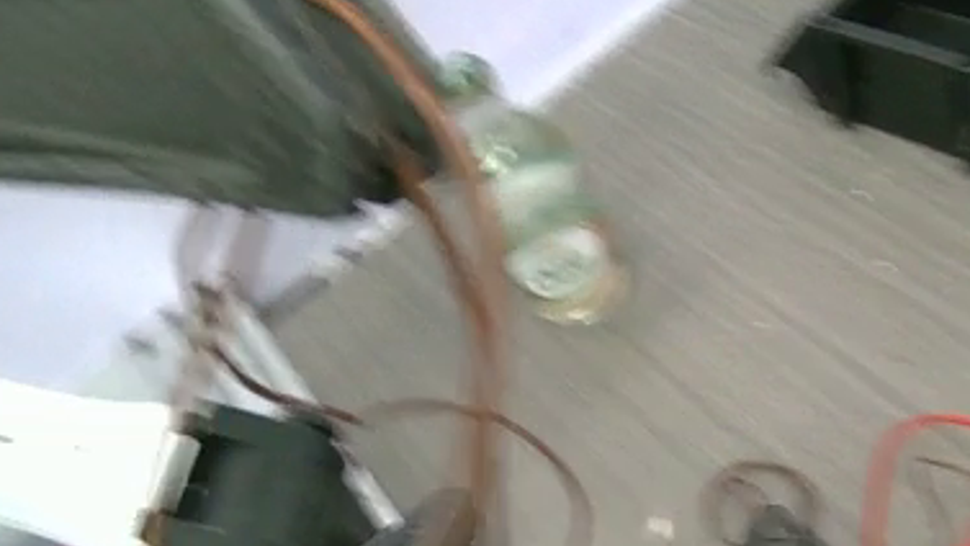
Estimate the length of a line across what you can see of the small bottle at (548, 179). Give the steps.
Actual size ≈ 4.7 cm
Endpoints: (497, 200), (579, 167)
Size in pixels = √((579 − 497)² + (200 − 167)²) = 88 px
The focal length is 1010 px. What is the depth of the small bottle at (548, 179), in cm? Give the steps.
Distance from the camera = focal length × actual size / size in pixels = 1010 × 4.7 / 88 = 53.9 cm
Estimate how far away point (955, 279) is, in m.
0.522
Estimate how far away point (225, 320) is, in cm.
69.2
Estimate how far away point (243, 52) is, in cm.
10.1
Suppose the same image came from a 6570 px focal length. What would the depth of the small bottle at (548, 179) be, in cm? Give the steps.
Distance from the camera = focal length × actual size / size in pixels = 6570 × 4.7 / 88 = 350.9 cm
